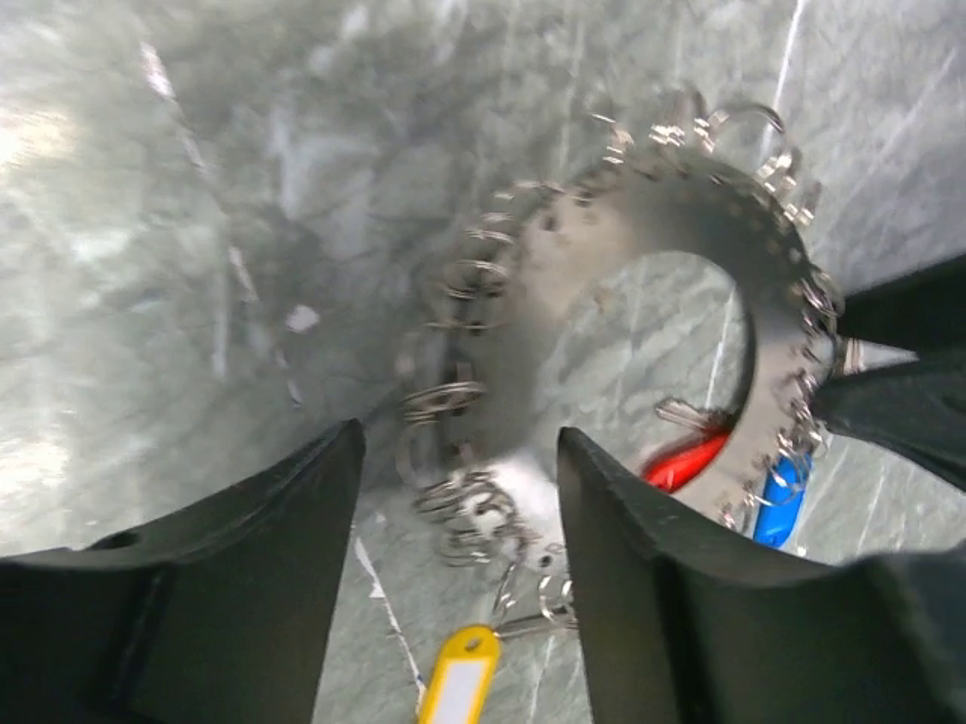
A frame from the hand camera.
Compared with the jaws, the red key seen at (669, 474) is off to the right.
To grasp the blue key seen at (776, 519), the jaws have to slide right.
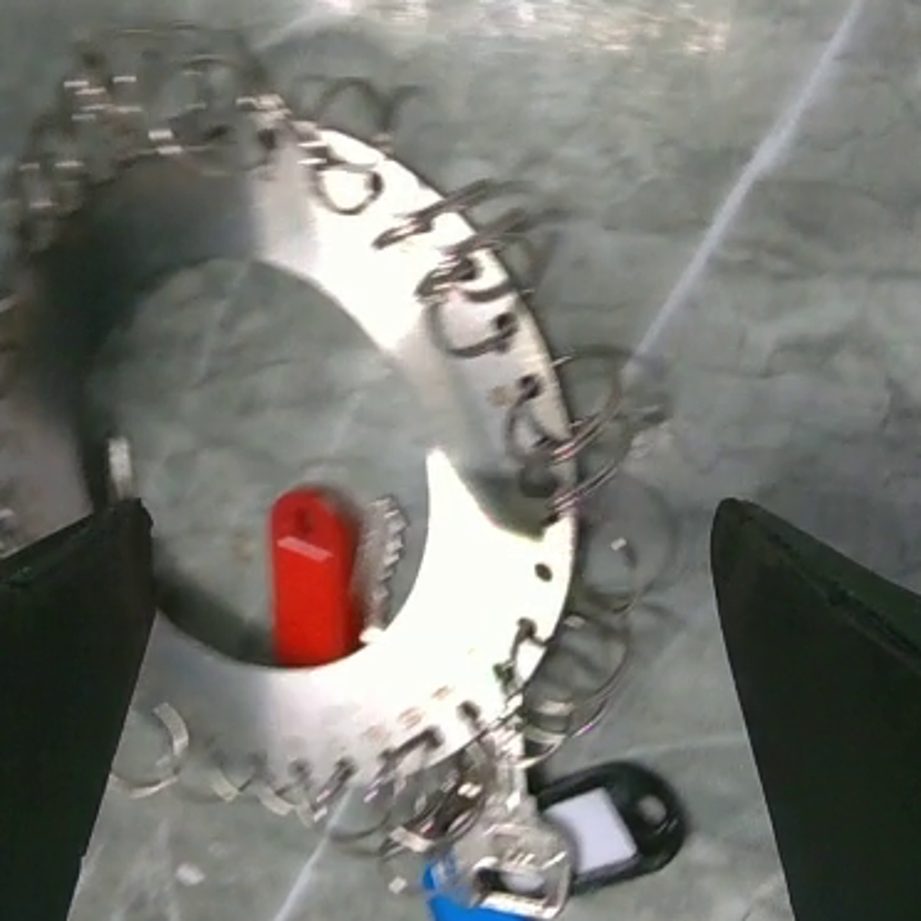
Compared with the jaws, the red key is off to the left.
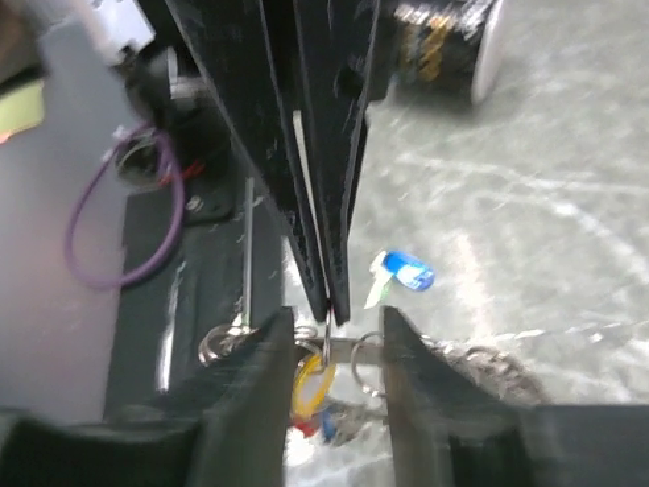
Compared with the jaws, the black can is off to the right.
